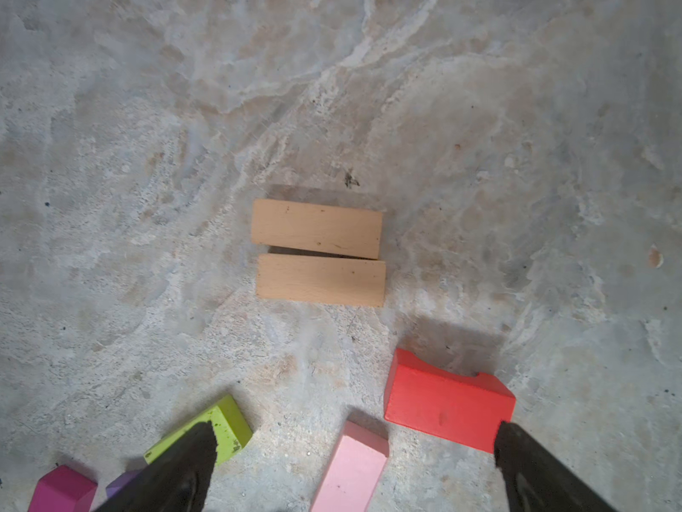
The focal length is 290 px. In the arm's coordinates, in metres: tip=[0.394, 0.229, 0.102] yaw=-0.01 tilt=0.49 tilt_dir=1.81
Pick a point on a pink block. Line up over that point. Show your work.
Pink block: at (353, 469)
Where the gripper would land: (369, 361)
Offset right in the image: about -0.008 m
Offset up in the image: about -0.056 m
Image right, in the arm's axes = (cos(yaw), sin(yaw)) = (cos(-0.01), sin(-0.01)) = (1.000, -0.010)
Image up, in the arm's axes = (-sin(yaw), cos(yaw)) = (0.010, 1.000)
Move = offset right * image right + offset up * image up = -0.008 * (1.000, -0.010) + (-0.056) * (0.010, 1.000) = (-0.009, -0.056) m
Goal = tip + move = (0.394, 0.229) + (-0.009, -0.056) = (0.385, 0.173) m
Distance to move = sqrt((-0.009)^2 + (-0.056)^2) = 0.057 m
Lined up before moving (within 0.02 m)? 0.057 >= 0.02, so no
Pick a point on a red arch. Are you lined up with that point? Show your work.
Red arch: at (446, 405)
Where the gripper would land: (369, 361)
Offset right in the image: about 0.041 m
Offset up in the image: about -0.013 m
Image right, in the arm's axes = (cos(yaw), sin(yaw)) = (cos(-0.01), sin(-0.01)) = (1.000, -0.010)
Image up, in the arm's axes = (-sin(yaw), cos(yaw)) = (0.010, 1.000)
Move = offset right * image right + offset up * image up = 0.041 * (1.000, -0.010) + (-0.013) * (0.010, 1.000) = (0.041, -0.013) m
Goal = tip + move = (0.394, 0.229) + (0.041, -0.013) = (0.435, 0.216) m
Distance to move = sqrt(0.041^2 + (-0.013)^2) = 0.043 m
Lined up (within 0.02 m)? 0.043 >= 0.02, so no
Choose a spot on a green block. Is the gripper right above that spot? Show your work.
Green block: at (224, 426)
Where the gripper would land: (369, 361)
Offset right in the image: about -0.087 m
Offset up in the image: about -0.035 m
Image right, in the arm's axes = (cos(yaw), sin(yaw)) = (cos(-0.01), sin(-0.01)) = (1.000, -0.010)
Image up, in the arm's axes = (-sin(yaw), cos(yaw)) = (0.010, 1.000)
Move = offset right * image right + offset up * image up = -0.087 * (1.000, -0.010) + (-0.035) * (0.010, 1.000) = (-0.087, -0.034) m
Goal = tip + move = (0.394, 0.229) + (-0.087, -0.034) = (0.307, 0.195) m
Distance to move = sqrt((-0.087)^2 + (-0.034)^2) = 0.093 m
Lined up (within 0.02 m)? 0.093 >= 0.02, so no
